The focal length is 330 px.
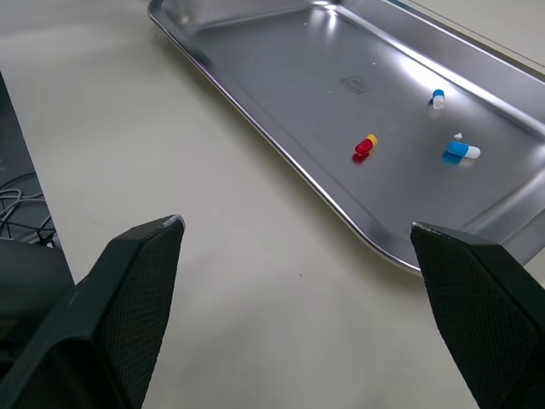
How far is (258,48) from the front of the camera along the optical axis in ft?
0.89

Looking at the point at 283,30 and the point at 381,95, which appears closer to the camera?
the point at 381,95

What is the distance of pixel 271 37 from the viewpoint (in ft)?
0.93

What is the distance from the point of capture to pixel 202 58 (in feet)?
0.71

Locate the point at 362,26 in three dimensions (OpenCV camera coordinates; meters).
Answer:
(0.087, -0.172, 0.309)

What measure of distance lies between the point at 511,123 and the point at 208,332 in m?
0.25

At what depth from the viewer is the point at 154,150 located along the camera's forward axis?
0.611ft

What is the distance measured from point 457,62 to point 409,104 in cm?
6.3

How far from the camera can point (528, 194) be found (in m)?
0.19

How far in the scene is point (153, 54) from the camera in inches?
9.78

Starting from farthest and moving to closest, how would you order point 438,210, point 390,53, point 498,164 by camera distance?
point 390,53 > point 498,164 > point 438,210

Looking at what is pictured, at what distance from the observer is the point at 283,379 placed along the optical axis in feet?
0.39

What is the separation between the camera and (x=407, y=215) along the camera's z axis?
0.575ft

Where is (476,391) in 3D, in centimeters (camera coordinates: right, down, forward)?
(4.5, 4.0, 7.1)

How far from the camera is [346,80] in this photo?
253mm

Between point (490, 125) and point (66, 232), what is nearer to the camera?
point (66, 232)

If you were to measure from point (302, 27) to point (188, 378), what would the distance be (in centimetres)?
29.8

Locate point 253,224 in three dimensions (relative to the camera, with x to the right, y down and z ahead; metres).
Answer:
(-0.009, 0.008, 0.160)

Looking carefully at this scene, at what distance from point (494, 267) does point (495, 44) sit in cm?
33.9

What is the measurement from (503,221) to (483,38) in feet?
0.79

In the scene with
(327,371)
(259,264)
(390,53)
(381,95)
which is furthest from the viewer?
(390,53)

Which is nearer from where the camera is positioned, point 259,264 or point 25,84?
point 259,264

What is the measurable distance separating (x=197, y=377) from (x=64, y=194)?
0.11m
